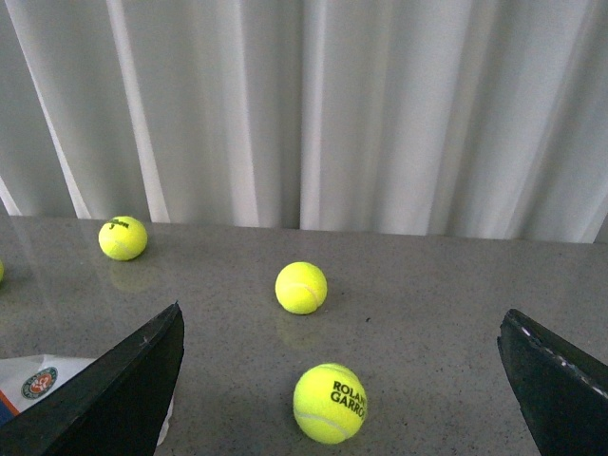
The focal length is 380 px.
The spot at x=313, y=136 is at a depth of 60.2 cm.
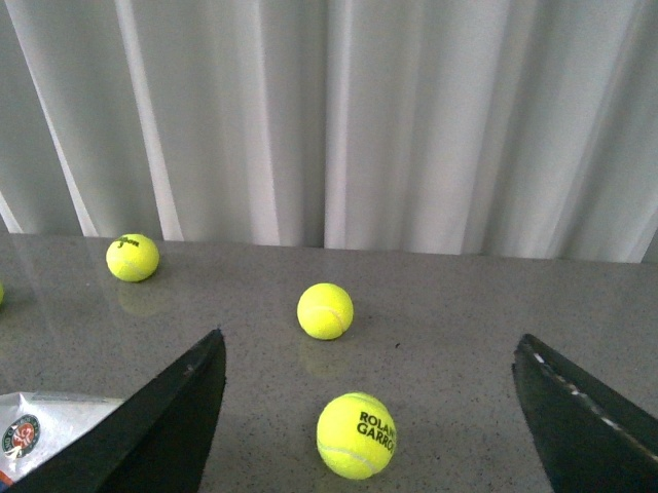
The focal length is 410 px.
The spot at x=570, y=314 is at a depth of 55.8 cm.
